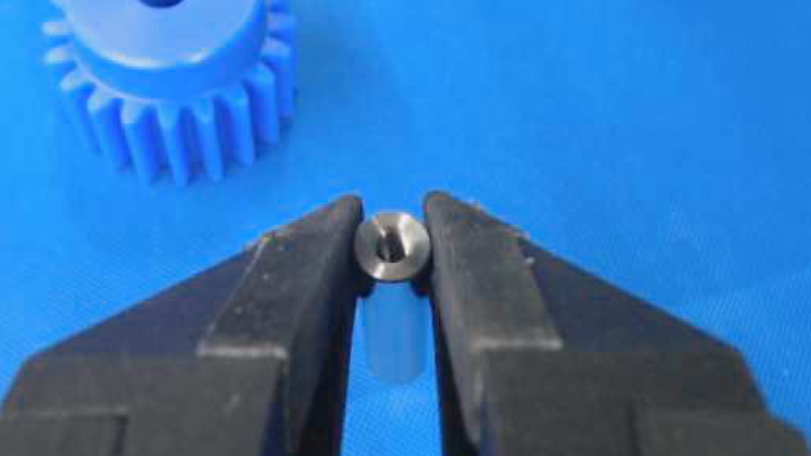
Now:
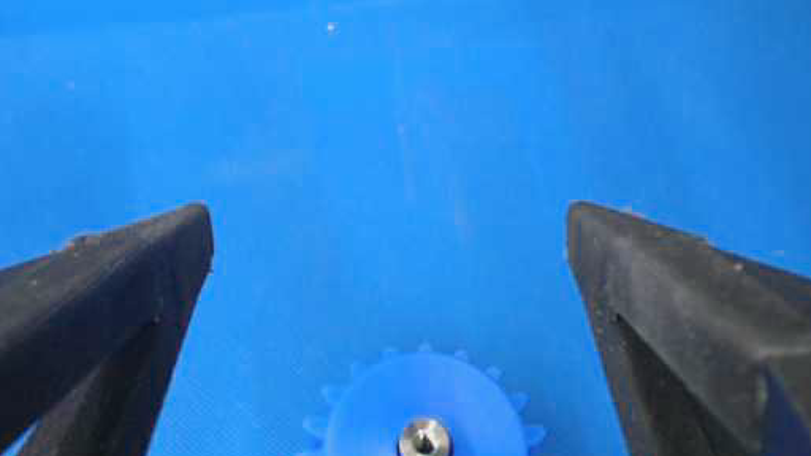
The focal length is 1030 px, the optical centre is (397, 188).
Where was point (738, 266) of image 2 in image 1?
on the gripper
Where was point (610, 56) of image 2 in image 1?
out of view
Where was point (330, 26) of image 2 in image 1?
out of view
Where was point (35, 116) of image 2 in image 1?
out of view
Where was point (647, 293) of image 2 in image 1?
on the gripper
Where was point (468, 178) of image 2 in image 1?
out of view
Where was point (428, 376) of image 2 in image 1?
out of view
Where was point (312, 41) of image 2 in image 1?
out of view
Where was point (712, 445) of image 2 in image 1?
on the gripper
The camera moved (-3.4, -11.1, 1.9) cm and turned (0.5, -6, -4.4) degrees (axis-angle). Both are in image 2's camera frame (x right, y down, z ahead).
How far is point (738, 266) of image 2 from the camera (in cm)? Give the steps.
Same point in image 1: it moves with the camera, so can't triangulate
Depth ≈ 11.6 cm
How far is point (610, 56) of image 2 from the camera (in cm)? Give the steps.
Same point in image 1: out of view, so can't triangulate
Depth ≈ 35.7 cm
